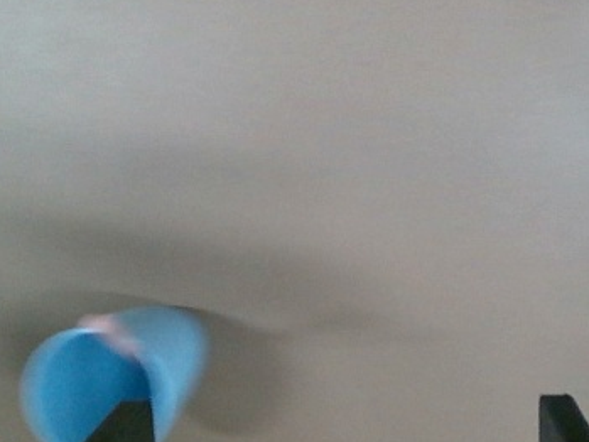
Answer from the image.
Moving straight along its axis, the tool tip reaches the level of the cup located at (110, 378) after 10.1 inches.
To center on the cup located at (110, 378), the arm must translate left.
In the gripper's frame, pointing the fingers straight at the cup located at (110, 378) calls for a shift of 6.8 inches left and 4.3 inches down.
